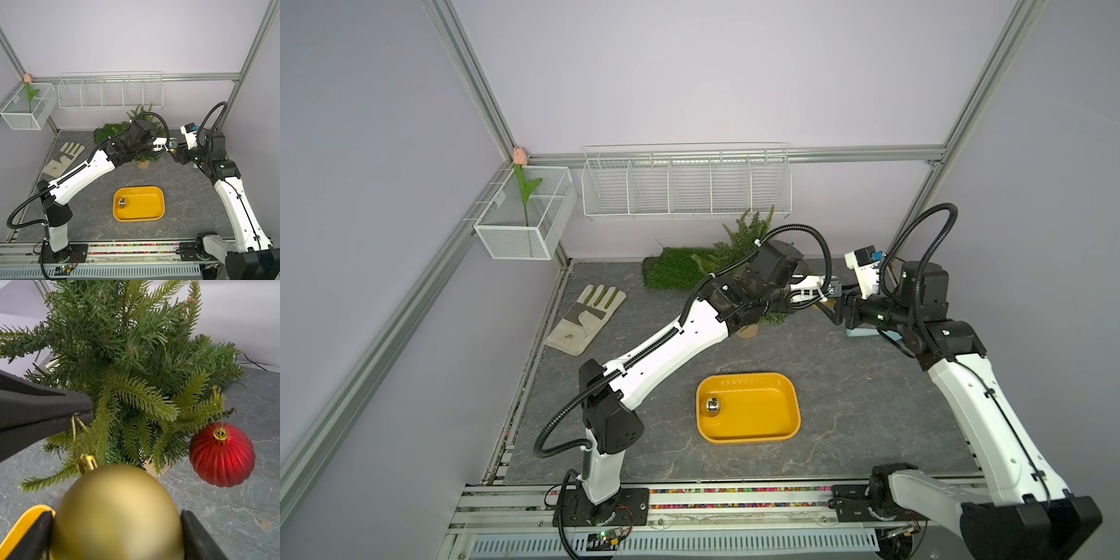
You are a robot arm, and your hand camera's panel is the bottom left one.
[request] width of the red bauble at (221, 454)?
[reply] The estimated width of the red bauble at (221, 454) is 0.053 m.
[request] what is distance of the gold bauble at (116, 536) to the camera
[reply] The gold bauble at (116, 536) lies at roughly 0.071 m from the camera.
